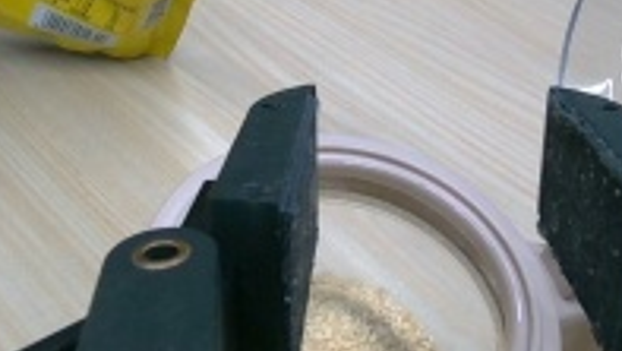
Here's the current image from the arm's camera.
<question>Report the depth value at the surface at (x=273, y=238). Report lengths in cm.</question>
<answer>7.5 cm</answer>
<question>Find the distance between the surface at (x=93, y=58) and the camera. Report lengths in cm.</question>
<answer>30.9 cm</answer>
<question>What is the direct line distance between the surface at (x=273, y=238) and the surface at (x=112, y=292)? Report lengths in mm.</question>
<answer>17 mm</answer>
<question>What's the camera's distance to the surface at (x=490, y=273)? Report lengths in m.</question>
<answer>0.141 m</answer>
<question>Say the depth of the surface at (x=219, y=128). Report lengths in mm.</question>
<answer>292 mm</answer>
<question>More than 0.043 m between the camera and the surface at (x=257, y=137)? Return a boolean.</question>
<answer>true</answer>
